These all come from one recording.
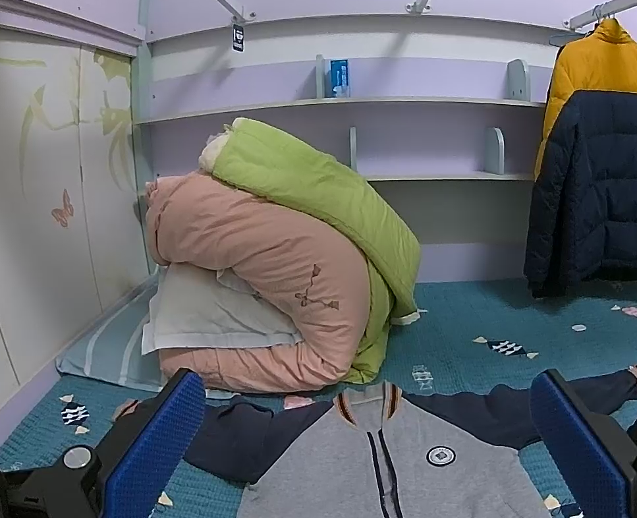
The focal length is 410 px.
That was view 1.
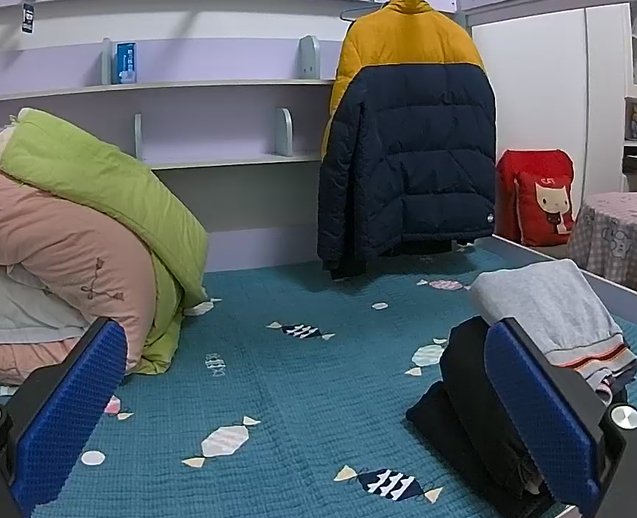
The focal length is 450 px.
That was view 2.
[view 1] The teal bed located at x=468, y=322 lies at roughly 105.7 centimetres from the camera.
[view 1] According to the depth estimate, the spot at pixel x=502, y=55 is 112.0 centimetres from the camera.
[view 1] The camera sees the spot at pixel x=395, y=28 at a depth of 114.2 centimetres.
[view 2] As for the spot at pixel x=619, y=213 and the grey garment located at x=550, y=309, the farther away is the spot at pixel x=619, y=213.
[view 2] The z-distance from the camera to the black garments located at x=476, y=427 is 59.9 centimetres.
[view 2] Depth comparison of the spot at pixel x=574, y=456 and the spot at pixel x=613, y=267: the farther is the spot at pixel x=613, y=267.
